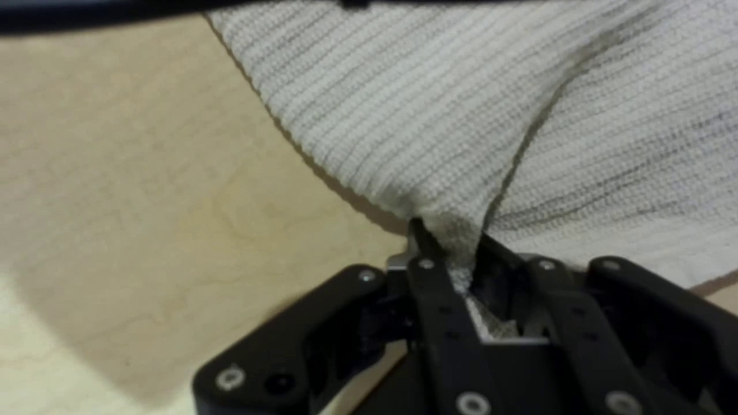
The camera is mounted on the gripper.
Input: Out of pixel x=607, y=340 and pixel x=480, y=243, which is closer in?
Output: Pixel x=607, y=340.
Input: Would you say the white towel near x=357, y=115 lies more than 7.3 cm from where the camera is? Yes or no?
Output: Yes.
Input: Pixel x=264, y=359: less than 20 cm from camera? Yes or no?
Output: Yes.
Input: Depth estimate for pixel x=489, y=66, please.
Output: 14.7 cm.
